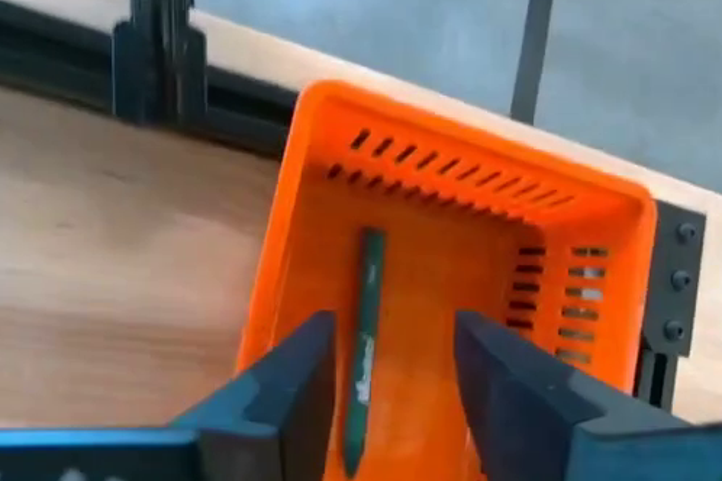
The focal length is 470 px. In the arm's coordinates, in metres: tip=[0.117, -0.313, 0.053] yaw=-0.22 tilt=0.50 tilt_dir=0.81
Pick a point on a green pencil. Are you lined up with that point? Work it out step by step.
Green pencil: at (371, 235)
Where the gripper would land: (338, 310)
Gap right in the image ≈ 0.011 m
Gap up in the image ≈ 0.027 m
Image right, in the arm's axes = (cos(yaw), sin(yaw)) = (cos(-0.22), sin(-0.22)) = (0.976, -0.218)
Image up, in the arm's axes = (-sin(yaw), cos(yaw)) = (0.218, 0.976)
Move = gap right × image right + gap up × image up = 0.011 × (0.976, -0.218) + 0.027 × (0.218, 0.976) = (0.017, 0.024) m
Goal = tip + move = (0.117, -0.313) + (0.017, 0.024) = (0.134, -0.289) m
Length of the move = √(0.017² + 0.024²) = 0.029 m
Lined up (within 0.02 m)? 0.029 ≥ 0.02, so no
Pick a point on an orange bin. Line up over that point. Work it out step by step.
Orange bin: at (519, 231)
Where the gripper would land: (338, 310)
Gap right in the image ≈ 0.072 m
Gap up in the image ≈ 0.030 m
Image right, in the arm's axes = (cos(yaw), sin(yaw)) = (cos(-0.22), sin(-0.22)) = (0.976, -0.218)
Image up, in the arm's axes = (-sin(yaw), cos(yaw)) = (0.218, 0.976)
Move = gap right × image right + gap up × image up = 0.072 × (0.976, -0.218) + 0.030 × (0.218, 0.976) = (0.077, 0.014) m
Goal = tip + move = (0.117, -0.313) + (0.077, 0.014) = (0.194, -0.299) m
Length of the move = √(0.077² + 0.014²) = 0.078 m
Lined up before the move (within 0.02 m)? 0.078 ≥ 0.02, so no
